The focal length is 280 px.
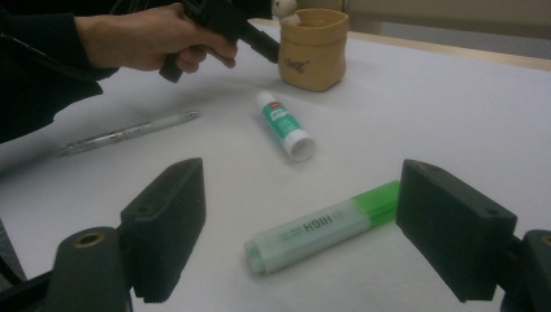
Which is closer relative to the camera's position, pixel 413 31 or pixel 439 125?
pixel 439 125

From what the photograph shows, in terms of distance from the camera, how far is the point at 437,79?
13.73 inches

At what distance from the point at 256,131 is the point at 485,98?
25.3 centimetres

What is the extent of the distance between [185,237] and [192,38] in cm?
26.6

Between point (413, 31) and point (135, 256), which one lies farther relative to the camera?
point (413, 31)

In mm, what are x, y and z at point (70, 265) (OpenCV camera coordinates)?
(-38, 21, 52)

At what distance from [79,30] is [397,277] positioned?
13.15 inches

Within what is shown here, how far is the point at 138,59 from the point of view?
296 mm

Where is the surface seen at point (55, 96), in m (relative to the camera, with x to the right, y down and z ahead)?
(-0.218, -0.059, 0.278)

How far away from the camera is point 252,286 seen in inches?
6.74

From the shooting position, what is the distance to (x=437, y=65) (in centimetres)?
37.7

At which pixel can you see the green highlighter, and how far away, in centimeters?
(325,225), 18.1 centimeters

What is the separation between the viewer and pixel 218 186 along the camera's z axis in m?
0.24

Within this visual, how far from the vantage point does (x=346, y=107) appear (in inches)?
12.53

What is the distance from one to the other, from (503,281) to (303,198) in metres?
0.16

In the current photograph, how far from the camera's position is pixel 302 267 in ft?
0.58

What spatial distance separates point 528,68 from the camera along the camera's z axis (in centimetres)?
35.3

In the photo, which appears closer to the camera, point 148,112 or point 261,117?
point 261,117
